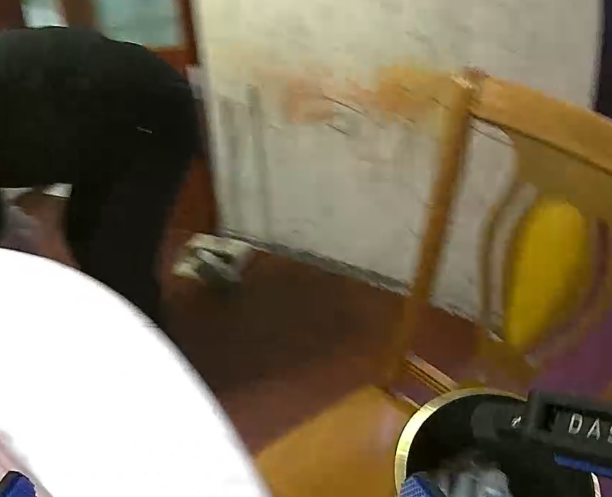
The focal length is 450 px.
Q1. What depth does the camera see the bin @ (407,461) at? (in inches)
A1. 16.4 inches

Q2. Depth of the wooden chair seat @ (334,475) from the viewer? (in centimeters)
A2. 64.4 centimeters

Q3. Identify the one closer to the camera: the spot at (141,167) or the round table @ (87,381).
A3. the round table @ (87,381)

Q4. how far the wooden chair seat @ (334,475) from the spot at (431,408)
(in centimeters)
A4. 26.3 centimeters

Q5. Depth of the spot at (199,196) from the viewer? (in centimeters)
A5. 201.4 centimeters

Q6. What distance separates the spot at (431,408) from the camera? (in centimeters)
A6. 47.4 centimeters

